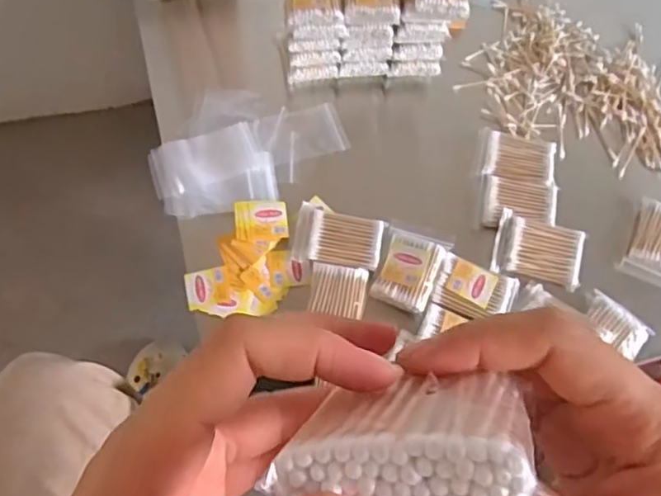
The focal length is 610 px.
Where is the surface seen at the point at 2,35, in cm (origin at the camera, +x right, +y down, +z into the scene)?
(-57.3, -37.2, 102.8)

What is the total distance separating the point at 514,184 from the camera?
0.658 m

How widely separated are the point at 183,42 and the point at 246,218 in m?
0.337

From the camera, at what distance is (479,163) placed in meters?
0.680

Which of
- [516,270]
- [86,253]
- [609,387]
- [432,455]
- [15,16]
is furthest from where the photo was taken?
[86,253]

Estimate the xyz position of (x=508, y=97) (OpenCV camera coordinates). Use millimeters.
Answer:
(210, -178, 722)

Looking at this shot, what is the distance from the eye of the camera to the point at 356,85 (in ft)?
2.416

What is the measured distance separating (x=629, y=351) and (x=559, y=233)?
127 mm

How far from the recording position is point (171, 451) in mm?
164

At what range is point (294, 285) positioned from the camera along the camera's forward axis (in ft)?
2.033

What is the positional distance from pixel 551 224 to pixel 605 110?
0.593ft

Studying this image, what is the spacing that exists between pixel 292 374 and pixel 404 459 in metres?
0.044

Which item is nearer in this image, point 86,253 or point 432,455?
point 432,455

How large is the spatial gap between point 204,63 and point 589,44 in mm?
514

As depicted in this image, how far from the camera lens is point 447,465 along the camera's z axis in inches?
5.50

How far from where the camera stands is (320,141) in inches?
27.17

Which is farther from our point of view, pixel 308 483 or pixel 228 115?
pixel 228 115

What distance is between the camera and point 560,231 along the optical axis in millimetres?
634

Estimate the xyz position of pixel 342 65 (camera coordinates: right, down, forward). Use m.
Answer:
(0.013, -0.209, 0.690)

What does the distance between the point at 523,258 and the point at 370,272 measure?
156 mm

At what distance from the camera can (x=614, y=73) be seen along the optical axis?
0.723 meters

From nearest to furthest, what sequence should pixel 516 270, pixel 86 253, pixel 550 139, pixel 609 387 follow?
1. pixel 609 387
2. pixel 516 270
3. pixel 550 139
4. pixel 86 253

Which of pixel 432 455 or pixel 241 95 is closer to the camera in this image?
pixel 432 455
